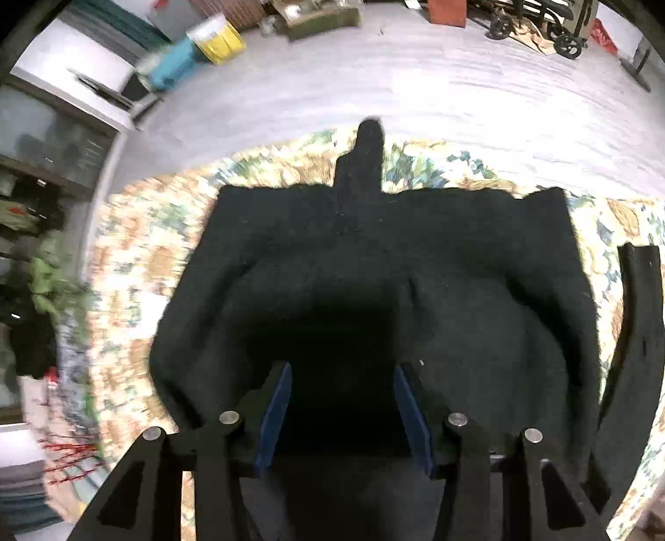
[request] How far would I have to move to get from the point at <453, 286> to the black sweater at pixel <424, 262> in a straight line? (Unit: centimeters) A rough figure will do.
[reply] 2 cm
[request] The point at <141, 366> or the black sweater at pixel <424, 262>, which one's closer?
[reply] the black sweater at pixel <424, 262>
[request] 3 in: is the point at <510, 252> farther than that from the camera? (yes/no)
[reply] yes
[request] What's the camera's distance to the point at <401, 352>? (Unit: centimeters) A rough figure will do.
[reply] 14 cm
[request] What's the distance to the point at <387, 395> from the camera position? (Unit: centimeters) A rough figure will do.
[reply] 13 cm
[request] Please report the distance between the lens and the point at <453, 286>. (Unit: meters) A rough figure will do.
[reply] 0.15 m
